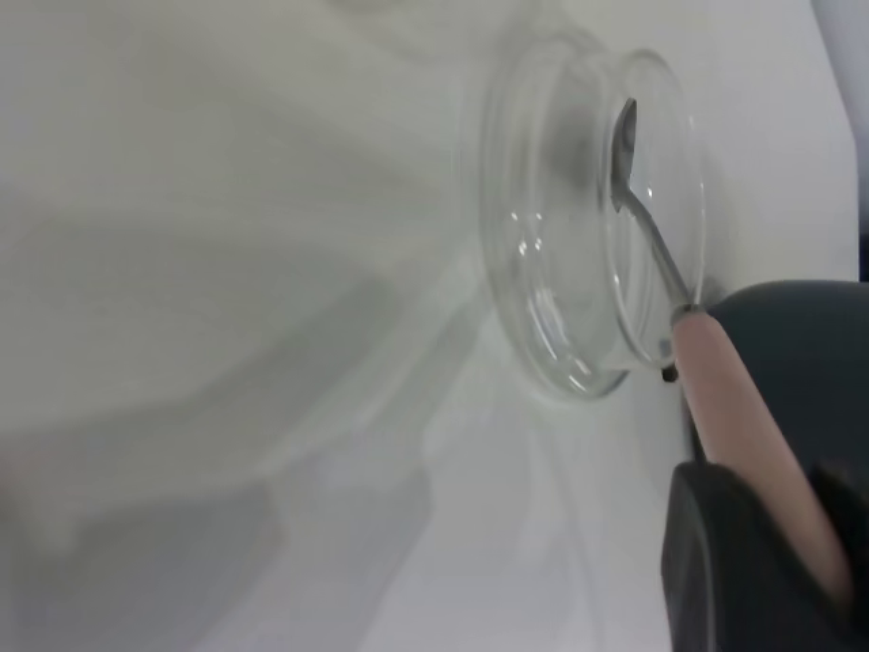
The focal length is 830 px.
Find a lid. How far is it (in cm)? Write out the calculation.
Pixel: (583, 230)
Opposite edges: (592, 49), (592, 398)
Size in the image = 398 - 49 = 349 px
Physical size: about 9.9 cm
Depth = focal length * physical size / size in the image = 830 * 9.9 / 349 = 23.5 cm
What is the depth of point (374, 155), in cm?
15.0
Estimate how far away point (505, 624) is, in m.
0.189
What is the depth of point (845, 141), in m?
0.700
